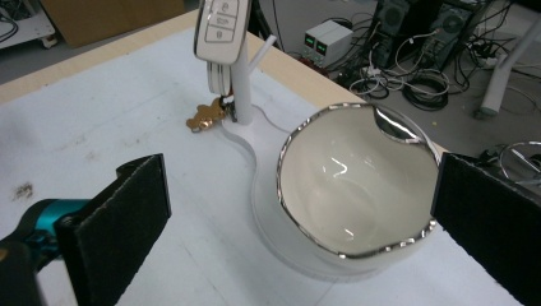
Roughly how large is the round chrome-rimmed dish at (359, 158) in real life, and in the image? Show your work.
Physical size ≈ 12.4 cm
Edge pixels: (314, 116), (408, 248)
Size in pixels = sqrt((408 - 314)^2 + (248 - 116)^2) = 162 px
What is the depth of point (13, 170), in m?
0.32
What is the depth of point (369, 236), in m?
0.24
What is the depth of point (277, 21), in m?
1.75
